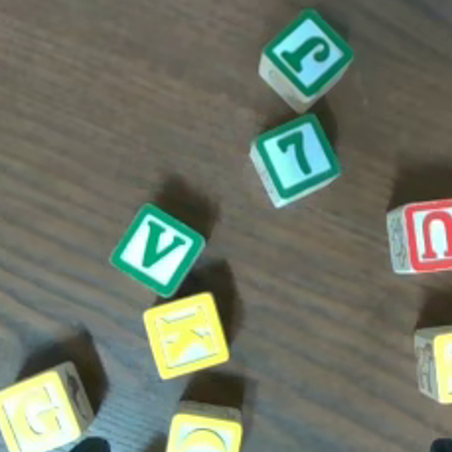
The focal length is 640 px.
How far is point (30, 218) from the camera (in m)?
0.298
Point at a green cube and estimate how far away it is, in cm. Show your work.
Pixel: (160, 247)
Edges: (139, 280), (177, 220)
Span in pixels = √((177 - 139)² + (280 - 220)²) = 71 px
Actual span ≈ 3.0 cm
Depth = focal length × actual span / span in pixels = 640 × 3.0 / 71 = 27.0 cm
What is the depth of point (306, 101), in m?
0.284
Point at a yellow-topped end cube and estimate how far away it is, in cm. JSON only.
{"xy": [204, 445], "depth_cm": 26.8}
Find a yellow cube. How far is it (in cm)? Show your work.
Pixel: (182, 320)
Edges: (175, 300), (196, 370)
Span in pixels = √((196 - 175)² + (370 - 300)²) = 73 px
Actual span ≈ 3.1 cm
Depth = focal length × actual span / span in pixels = 640 × 3.1 / 73 = 27.2 cm
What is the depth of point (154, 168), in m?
0.303
